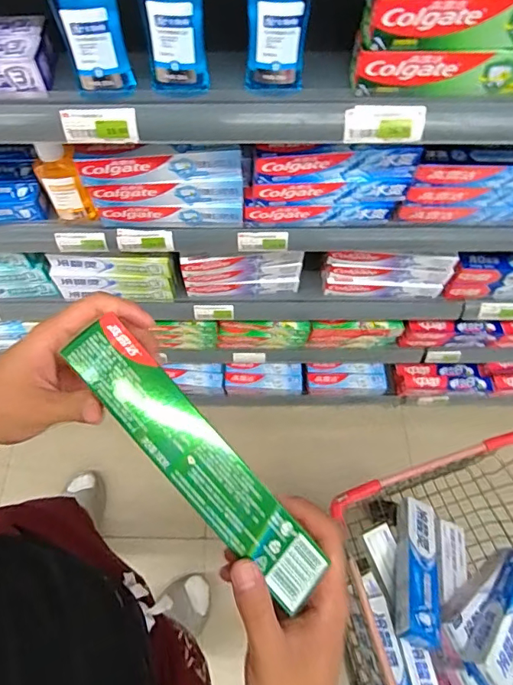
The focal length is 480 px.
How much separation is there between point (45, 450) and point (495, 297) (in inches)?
49.07

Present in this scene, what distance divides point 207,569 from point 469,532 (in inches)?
27.59

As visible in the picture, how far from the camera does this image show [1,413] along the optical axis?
331 mm

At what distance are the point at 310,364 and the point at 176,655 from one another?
819 mm

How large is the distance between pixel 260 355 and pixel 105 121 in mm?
764

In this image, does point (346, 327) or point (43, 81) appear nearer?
point (43, 81)

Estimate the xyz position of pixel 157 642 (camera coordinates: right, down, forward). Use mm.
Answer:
(-99, 288, 517)

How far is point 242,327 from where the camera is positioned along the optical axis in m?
1.091

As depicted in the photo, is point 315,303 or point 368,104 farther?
point 315,303

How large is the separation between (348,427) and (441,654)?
71.1 centimetres

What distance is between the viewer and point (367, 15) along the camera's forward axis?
460 millimetres

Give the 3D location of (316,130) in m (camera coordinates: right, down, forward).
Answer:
(0.072, -0.256, 0.545)

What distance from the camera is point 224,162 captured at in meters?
0.634

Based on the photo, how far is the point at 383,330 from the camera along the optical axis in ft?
3.616

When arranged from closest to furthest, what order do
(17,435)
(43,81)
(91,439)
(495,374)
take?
(17,435) → (43,81) → (495,374) → (91,439)

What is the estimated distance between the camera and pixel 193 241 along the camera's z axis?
764 mm

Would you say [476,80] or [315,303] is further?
[315,303]

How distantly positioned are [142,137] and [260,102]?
0.149 metres

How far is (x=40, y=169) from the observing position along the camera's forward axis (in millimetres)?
650

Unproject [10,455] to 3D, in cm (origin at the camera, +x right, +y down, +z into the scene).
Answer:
(-70.7, 31.1, 140.3)

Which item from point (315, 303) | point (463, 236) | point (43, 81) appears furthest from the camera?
point (315, 303)

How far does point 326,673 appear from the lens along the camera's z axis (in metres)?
0.346

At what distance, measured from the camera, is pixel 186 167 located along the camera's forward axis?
25.00 inches
